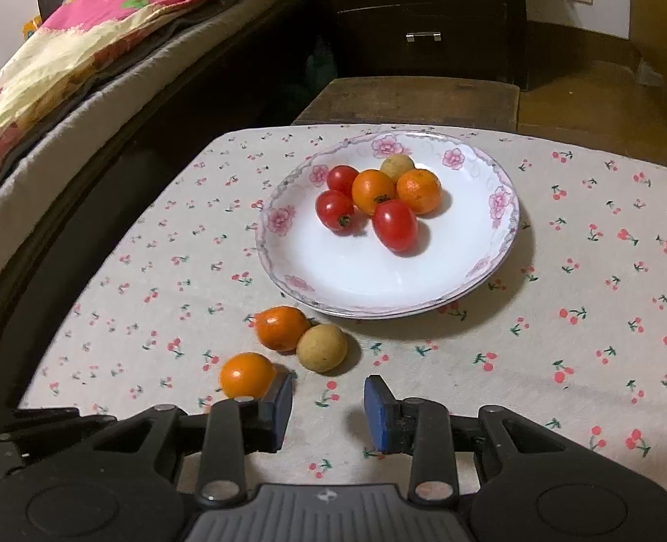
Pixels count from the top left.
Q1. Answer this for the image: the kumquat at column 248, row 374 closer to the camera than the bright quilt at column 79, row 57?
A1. yes

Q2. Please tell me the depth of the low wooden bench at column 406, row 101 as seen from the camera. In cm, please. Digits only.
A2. 42

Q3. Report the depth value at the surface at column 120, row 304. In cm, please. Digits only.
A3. 31

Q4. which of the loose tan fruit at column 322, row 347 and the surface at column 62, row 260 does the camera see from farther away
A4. surface at column 62, row 260

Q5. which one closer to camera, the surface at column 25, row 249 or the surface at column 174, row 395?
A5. surface at column 174, row 395

